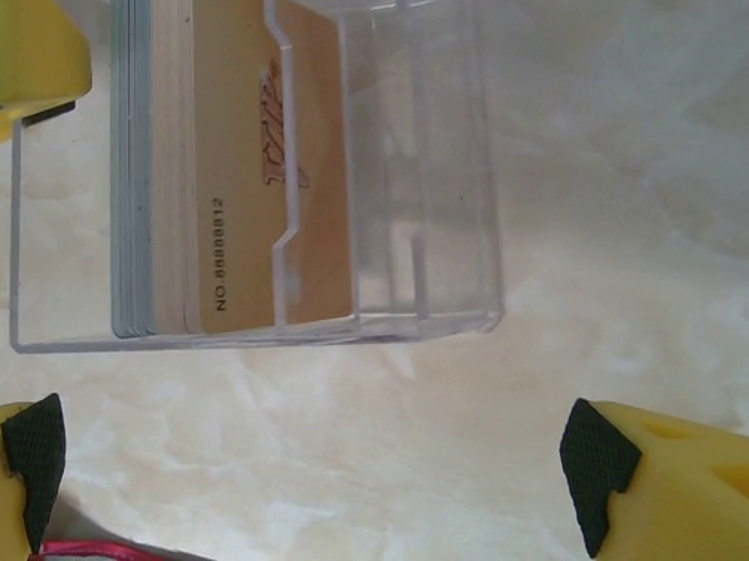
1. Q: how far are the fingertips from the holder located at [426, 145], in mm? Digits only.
112
